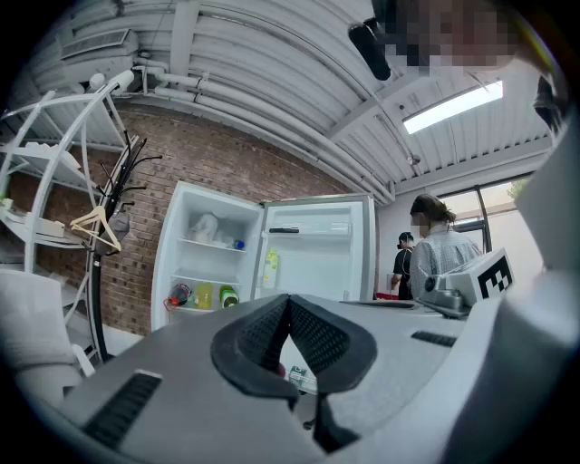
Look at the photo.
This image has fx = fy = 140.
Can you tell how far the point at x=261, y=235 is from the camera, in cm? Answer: Around 66 centimeters.
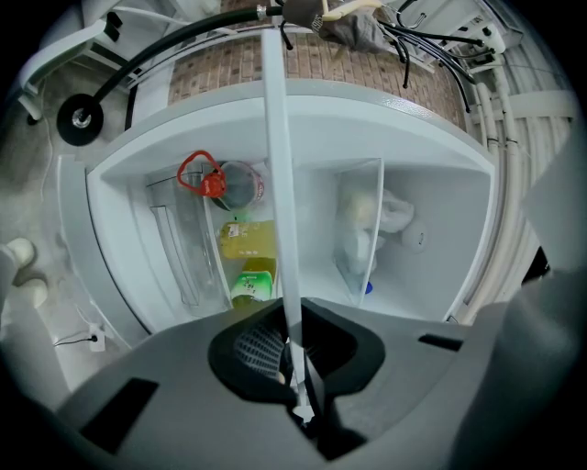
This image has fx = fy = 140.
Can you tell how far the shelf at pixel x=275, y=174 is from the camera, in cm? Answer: Around 7 centimeters.
